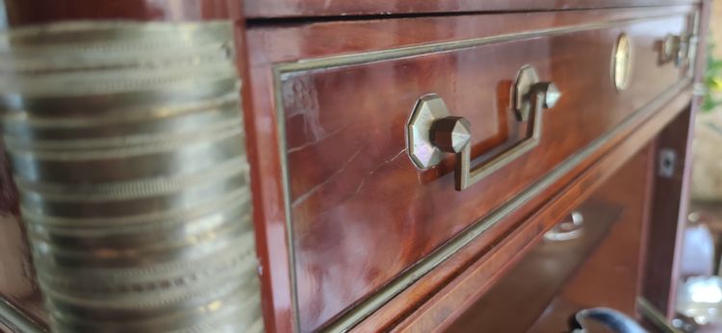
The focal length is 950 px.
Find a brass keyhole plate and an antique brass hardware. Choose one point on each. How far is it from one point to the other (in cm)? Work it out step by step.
Brass keyhole plate: at (621, 63), depth: about 81.1 cm
Antique brass hardware: at (458, 129), depth: about 53.8 cm
Gap in the image plane: about 18.1 cm
Depth gap = 81.1 - 53.8 = 27.3 cm
Straight-line distance = sqrt(gap in the image plane^2 + depth gap^2) = sqrt(18.1^2 + 27.3^2) = 32.8 cm
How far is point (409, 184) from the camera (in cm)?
54.7
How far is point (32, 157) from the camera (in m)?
0.422
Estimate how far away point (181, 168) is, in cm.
42.3
